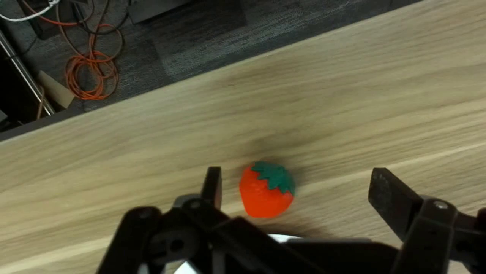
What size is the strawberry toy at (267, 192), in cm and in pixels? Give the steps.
True size ≈ 4.5 cm
Edge pixels: (267, 162), (267, 217)
Apparent size = 217 - 162 = 55 px
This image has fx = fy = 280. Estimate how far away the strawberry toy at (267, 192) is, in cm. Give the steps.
Distance = focal length · true size / apparent size = 280 · 4.5 / 55 = 22.9 cm
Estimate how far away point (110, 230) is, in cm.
27.6
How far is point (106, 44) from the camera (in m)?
1.237
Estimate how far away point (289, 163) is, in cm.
25.0
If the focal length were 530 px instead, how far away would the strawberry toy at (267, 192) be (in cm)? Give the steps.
Distance = focal length · true size / apparent size = 530 · 4.5 / 55 = 43.4 cm
